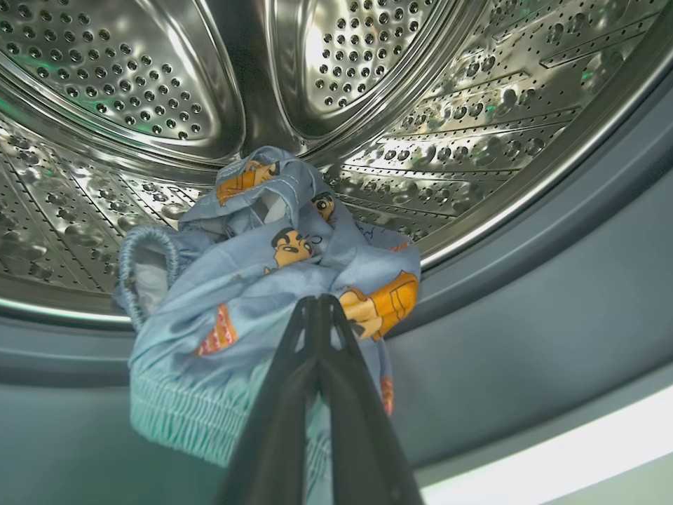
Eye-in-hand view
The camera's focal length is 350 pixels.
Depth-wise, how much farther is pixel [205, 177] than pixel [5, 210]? ~6.3 inches
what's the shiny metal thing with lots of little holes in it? it's the inside of a washer or dryer drum.
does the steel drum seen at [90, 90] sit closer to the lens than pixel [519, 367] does no
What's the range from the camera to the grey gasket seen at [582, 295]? ~5.0 inches
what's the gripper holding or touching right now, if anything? looks like some blue printed fabric
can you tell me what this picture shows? a dark gripper is at a crumpled blue cloth with cartoon prints, which is hanging over the rim of a washing machine or dryer drum.
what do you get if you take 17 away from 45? 45 minus 17 is 28.
